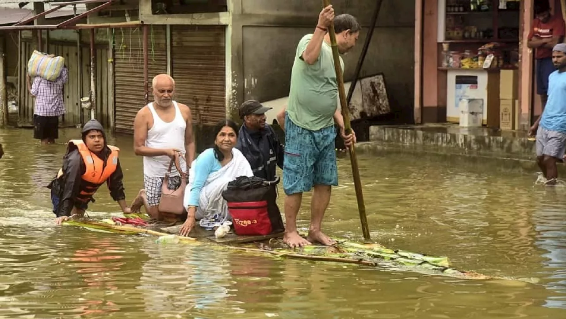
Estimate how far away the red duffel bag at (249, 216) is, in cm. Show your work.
Opposite edges: (231, 218), (269, 218)
True size ~ 30.0 cm
Size in the image = 269 - 231 = 38 px
Focal length ~ 1040 px
Distance = focal length * true size / size in the image = 1040 * 30.0 / 38 = 821.1 cm
